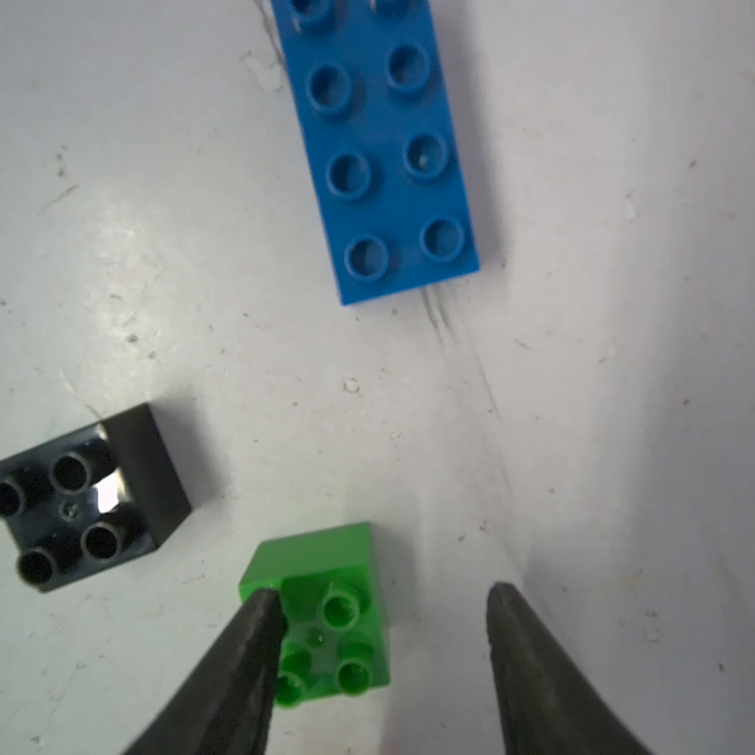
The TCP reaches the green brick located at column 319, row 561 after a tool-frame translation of 0.6 in to the left, 0.1 in up and 0.4 in forward.
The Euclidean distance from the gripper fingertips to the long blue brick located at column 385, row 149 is 3.7 in.
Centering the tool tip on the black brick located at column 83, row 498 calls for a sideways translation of 2.8 in to the left.
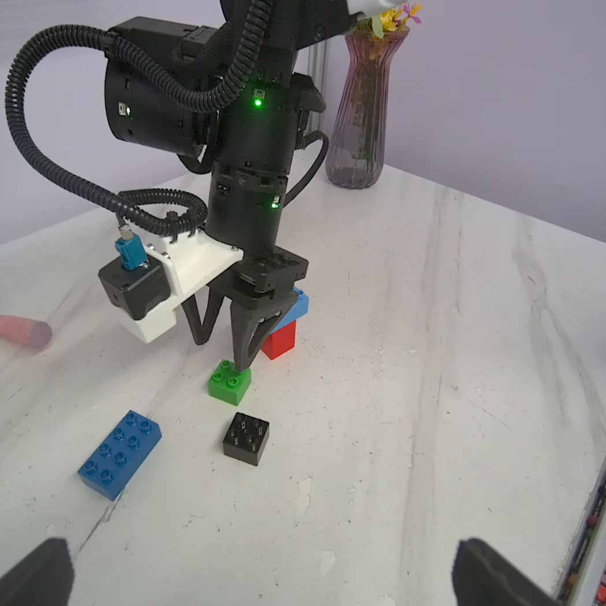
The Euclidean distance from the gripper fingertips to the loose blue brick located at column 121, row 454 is 10.3 in.
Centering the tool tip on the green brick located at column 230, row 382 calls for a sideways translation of 1.5 in to the left.
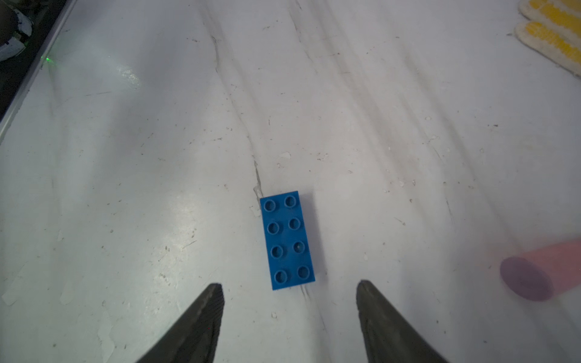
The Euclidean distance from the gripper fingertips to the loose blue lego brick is 2.4 in.
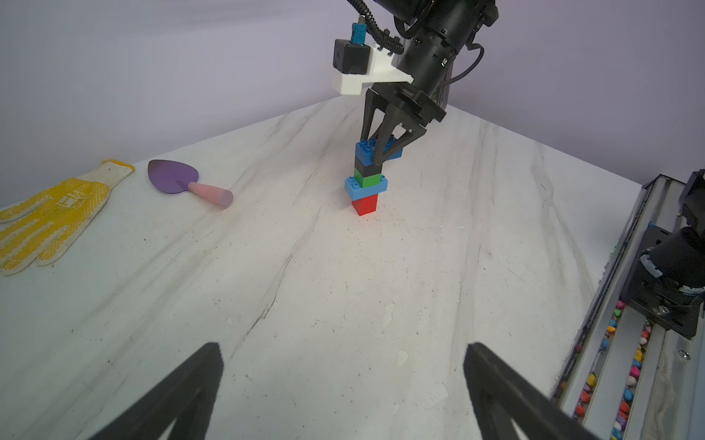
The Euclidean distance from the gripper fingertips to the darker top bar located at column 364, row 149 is 11.9 in.
